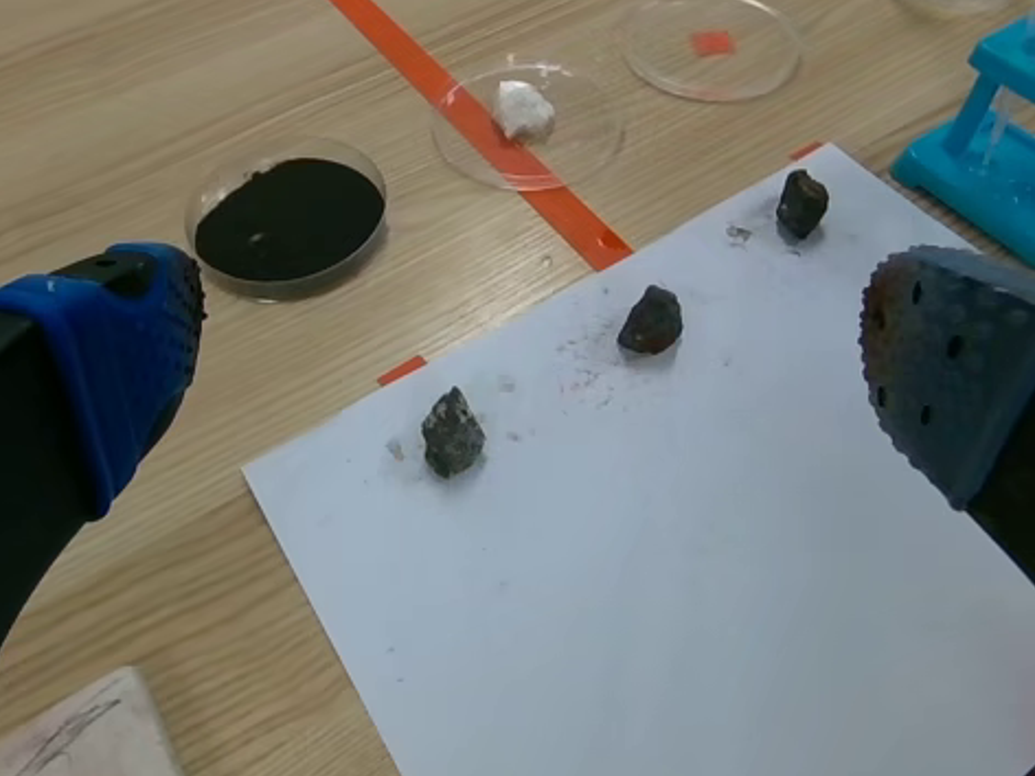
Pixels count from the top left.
<question>Does the small dark rock at [654, 323] stretch wider than 2 in?
1) No
2) Yes</question>
<answer>1</answer>
<question>How much distance separates the camera from the white paper sheet at [694, 586]?
1) 3 in
2) 11 in
3) 5 in</question>
<answer>2</answer>
<question>Depth of the small dark rock at [654, 323] from the viewer?
1) 19 in
2) 13 in</question>
<answer>2</answer>
